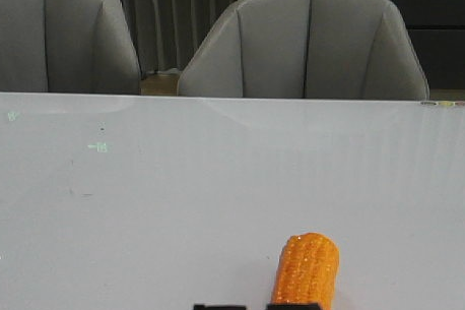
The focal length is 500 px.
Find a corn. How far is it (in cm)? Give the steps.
Position in the image: (309, 261)
Edge pixels: (279, 265), (334, 276)
Size in pixels = √((334 - 279)² + (276 - 265)²) = 56 px
Physical size ≈ 4.1 cm
Depth = focal length · physical size / size in pixels = 500 · 4.1 / 56 = 36.6 cm
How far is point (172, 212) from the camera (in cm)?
52.1
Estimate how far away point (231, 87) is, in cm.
100.0
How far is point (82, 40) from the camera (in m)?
1.121
